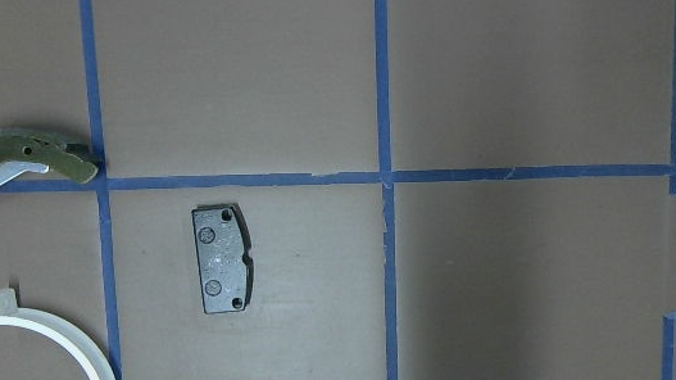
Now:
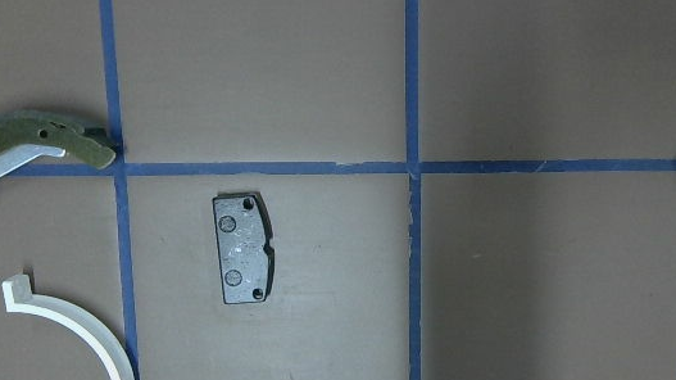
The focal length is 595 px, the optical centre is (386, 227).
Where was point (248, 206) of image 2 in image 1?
[226, 217]
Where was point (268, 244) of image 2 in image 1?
[247, 254]
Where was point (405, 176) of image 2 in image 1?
[379, 185]
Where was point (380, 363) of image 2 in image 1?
[358, 370]
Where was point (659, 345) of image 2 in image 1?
[632, 347]
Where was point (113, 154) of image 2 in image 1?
[95, 169]
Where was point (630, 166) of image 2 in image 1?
[596, 171]
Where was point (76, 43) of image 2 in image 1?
[59, 63]
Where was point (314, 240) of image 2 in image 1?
[292, 250]
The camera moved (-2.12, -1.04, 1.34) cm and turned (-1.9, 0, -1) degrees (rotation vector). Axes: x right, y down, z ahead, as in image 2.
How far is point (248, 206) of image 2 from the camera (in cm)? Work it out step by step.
Same point in image 1: (226, 217)
Lens distortion: small
Corrected for the turn = (226, 217) rotated by (1.9, 0, 1) degrees = (226, 194)
Parallax in x = 226 − 248 = -22 px
Pixels from centre = 226 − 386 = -160 px
Depth = (focal length × move right − pixels from centre × move ahead) / parallax = (595 × (-2.12) − (-160) × 1.34) / (-22) = (-1261.4 − (-214.4)) / (-22) = -1047 / (-22) = 47.6 cm
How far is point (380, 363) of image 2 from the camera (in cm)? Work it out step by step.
Same point in image 1: (358, 370)
Lens distortion: small
Corrected for the turn = (358, 370) rotated by (1.9, 0, 1) degrees = (356, 349)
Parallax in x = 356 − 380 = -24 px
Pixels from centre = 356 − 386 = -30 px
Depth = (focal length × move right − pixels from centre × move ahead) / parallax = (595 × (-2.12) − (-30) × 1.34) / (-24) = (-1261.4 − (-40.2)) / (-24) = -1221.2 / (-24) = 50.9 cm
